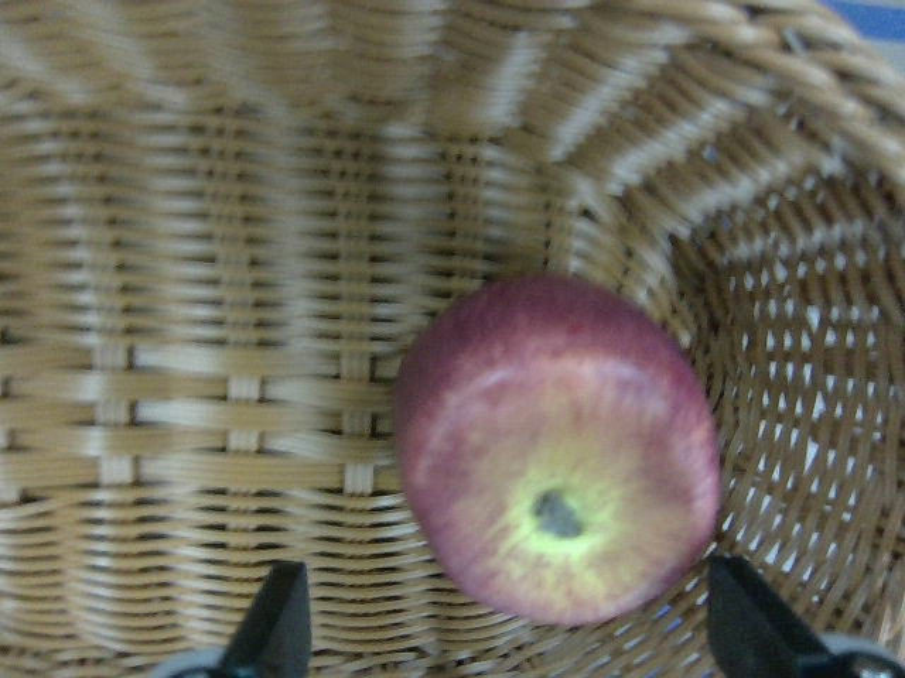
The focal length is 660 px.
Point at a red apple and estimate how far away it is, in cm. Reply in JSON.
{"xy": [557, 431], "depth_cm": 15.4}
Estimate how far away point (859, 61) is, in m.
0.142
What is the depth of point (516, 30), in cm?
16.2
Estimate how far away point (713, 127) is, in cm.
17.9
